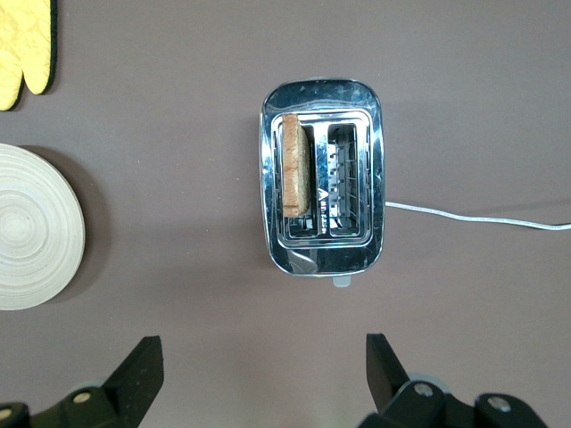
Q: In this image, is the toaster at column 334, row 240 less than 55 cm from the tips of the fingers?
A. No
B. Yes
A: B
